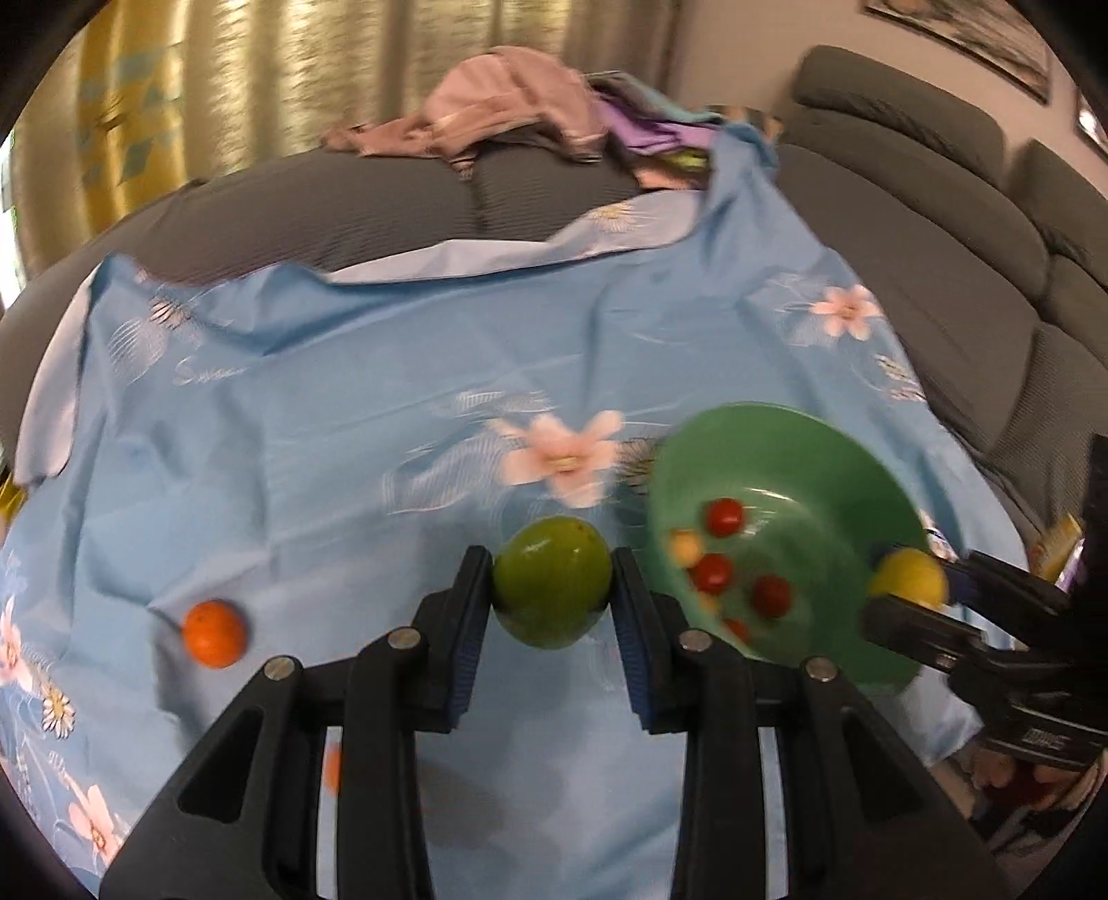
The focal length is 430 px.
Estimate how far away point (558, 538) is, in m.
0.106
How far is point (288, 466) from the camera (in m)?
0.278
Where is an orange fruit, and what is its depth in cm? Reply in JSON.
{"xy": [213, 633], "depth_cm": 16.8}
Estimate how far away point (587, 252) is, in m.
0.533
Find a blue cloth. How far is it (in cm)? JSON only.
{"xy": [290, 445], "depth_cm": 29.6}
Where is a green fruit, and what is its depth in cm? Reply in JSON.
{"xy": [552, 576], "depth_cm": 10.1}
